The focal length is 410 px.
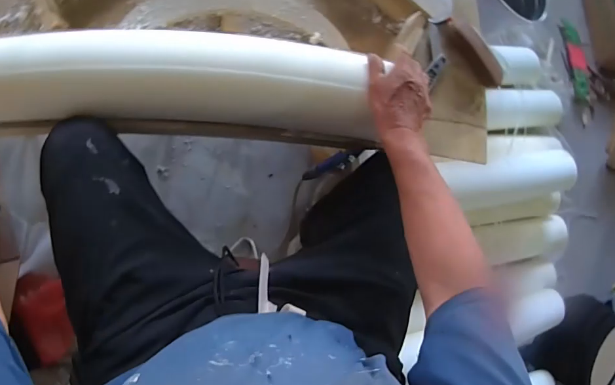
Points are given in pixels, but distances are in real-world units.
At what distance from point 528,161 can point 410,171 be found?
0.85 metres

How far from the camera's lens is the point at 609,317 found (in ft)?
3.75

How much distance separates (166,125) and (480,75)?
66.3cm

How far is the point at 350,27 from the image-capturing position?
2.375 ft

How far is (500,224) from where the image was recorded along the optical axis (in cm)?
117.0

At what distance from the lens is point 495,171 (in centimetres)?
110.5

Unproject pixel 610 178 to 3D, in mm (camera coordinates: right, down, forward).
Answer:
(1537, -131, 1612)

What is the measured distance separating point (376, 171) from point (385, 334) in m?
0.25

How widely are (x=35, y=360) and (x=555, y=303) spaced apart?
1.65 metres

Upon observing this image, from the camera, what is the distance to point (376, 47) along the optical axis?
0.73m

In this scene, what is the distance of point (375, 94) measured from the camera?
1.767ft

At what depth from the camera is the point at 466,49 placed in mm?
793

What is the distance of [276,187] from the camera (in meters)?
1.08

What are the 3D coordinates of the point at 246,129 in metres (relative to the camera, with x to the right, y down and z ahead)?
(-0.087, -0.093, 0.588)

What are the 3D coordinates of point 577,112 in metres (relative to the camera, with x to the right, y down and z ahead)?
(1.199, -0.388, 1.474)

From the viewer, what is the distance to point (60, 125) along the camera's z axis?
46.1 centimetres
